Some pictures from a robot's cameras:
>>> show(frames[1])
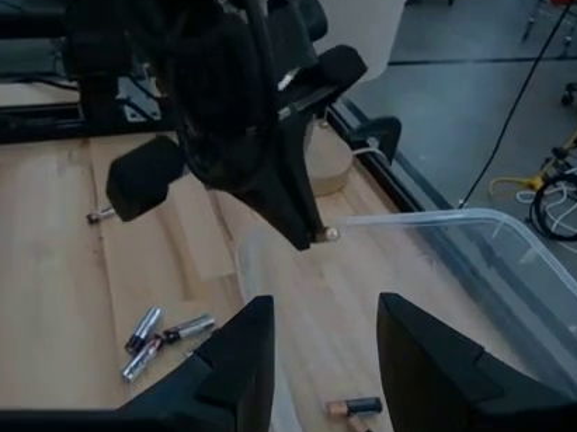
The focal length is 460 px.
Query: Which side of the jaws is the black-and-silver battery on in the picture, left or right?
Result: Left.
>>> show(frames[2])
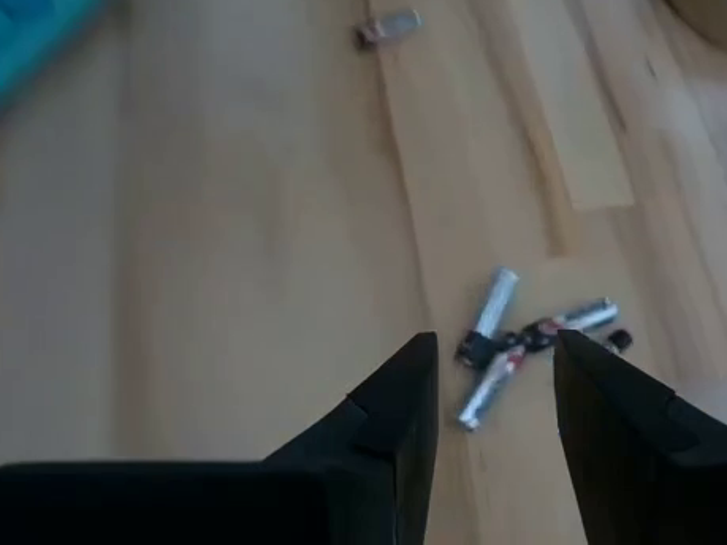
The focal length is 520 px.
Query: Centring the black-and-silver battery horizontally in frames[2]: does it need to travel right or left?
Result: Left.
